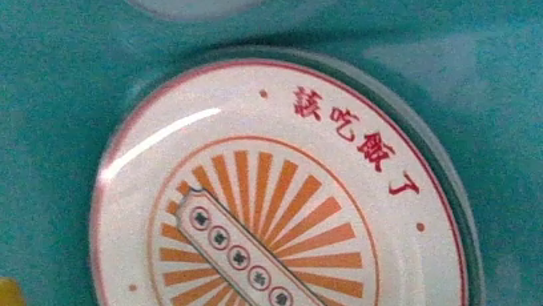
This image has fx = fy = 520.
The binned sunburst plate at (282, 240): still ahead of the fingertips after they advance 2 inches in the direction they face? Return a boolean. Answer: true
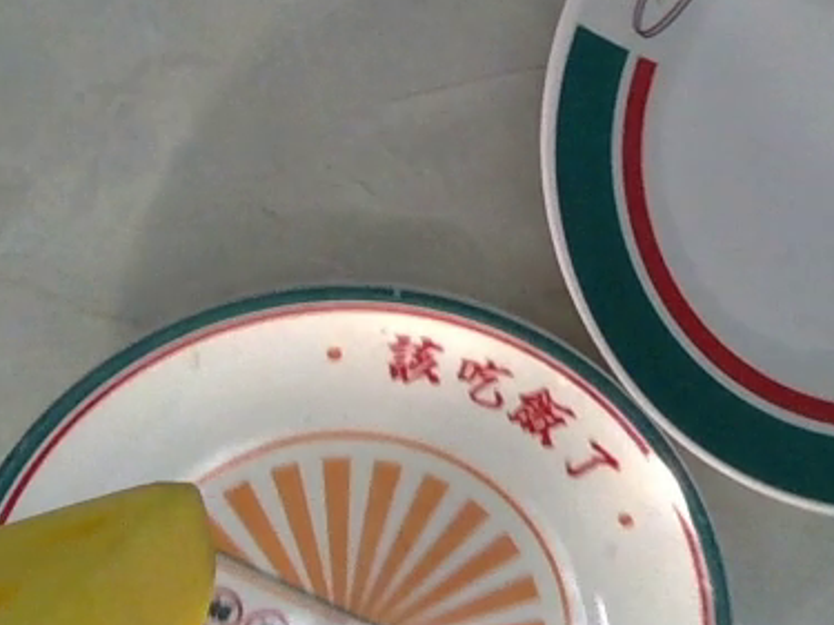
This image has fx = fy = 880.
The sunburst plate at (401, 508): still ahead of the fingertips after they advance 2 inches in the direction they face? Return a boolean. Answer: true
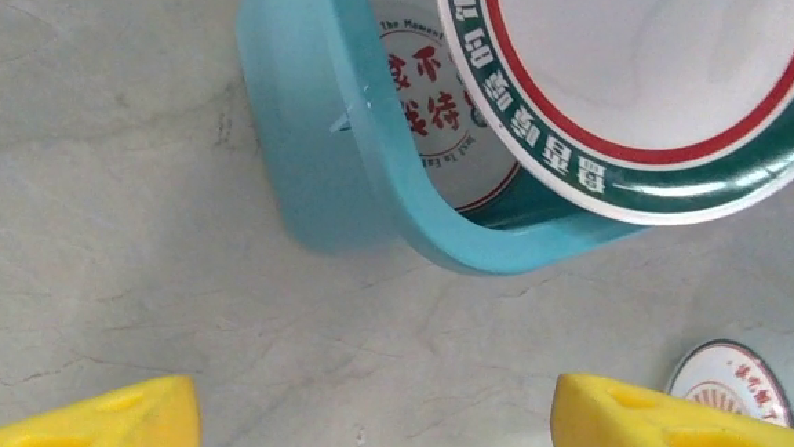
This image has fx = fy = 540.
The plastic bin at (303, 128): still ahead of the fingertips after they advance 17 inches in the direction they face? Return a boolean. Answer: false
